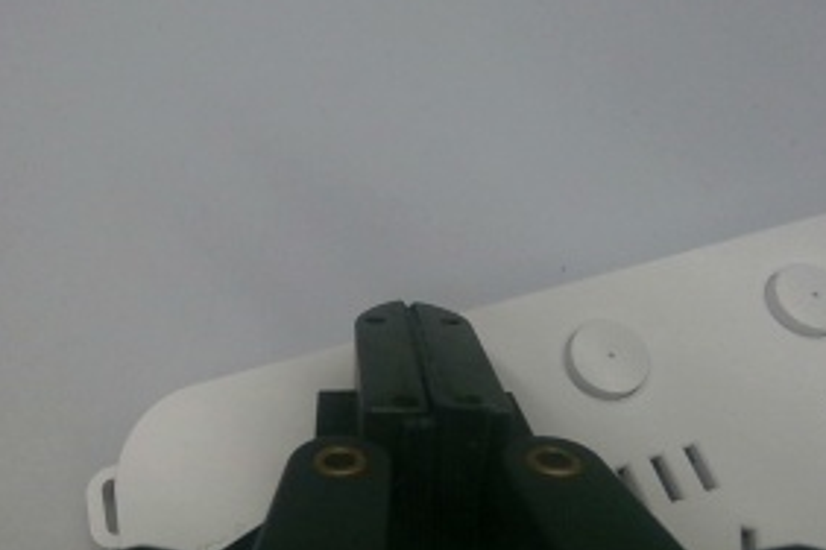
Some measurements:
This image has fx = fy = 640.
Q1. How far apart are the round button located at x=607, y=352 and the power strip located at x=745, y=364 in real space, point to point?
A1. 2.7 cm

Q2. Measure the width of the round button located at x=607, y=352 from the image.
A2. 1.5 cm

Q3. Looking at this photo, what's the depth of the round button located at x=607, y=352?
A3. 11.8 cm

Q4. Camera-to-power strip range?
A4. 11.9 cm

